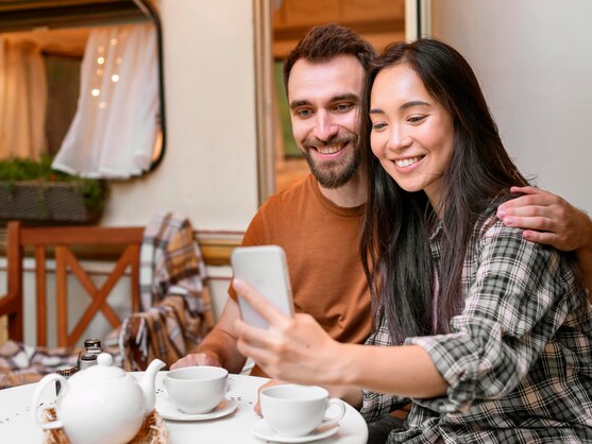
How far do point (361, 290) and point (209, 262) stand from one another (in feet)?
5.43

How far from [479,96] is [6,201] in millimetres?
2983

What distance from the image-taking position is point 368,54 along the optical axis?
234 cm

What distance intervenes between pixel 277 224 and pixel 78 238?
1.63m

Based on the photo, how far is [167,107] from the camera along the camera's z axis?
3871 mm

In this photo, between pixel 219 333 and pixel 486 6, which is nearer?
pixel 219 333

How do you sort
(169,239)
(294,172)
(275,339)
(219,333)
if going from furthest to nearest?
(294,172) > (169,239) > (219,333) > (275,339)

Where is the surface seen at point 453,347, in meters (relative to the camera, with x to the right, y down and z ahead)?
(0.25, 0.20, 1.28)

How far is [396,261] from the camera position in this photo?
183cm

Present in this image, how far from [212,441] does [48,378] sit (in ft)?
1.04

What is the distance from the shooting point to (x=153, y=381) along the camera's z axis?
1.46 m

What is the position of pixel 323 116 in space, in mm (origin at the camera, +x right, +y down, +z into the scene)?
(79, -300, 2316)

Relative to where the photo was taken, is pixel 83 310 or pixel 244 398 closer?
pixel 244 398

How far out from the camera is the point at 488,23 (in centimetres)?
298

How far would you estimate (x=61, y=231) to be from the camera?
3.76 m

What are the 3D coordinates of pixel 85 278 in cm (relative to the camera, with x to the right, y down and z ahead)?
(-98, 27, 381)

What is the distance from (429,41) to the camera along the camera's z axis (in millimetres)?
1713

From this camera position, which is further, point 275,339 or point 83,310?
point 83,310

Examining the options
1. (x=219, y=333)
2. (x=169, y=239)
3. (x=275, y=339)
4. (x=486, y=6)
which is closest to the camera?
(x=275, y=339)

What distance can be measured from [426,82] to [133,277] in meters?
2.40

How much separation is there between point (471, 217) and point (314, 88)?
0.84 metres

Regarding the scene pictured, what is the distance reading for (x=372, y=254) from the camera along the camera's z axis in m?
1.92

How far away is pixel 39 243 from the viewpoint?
3747 mm
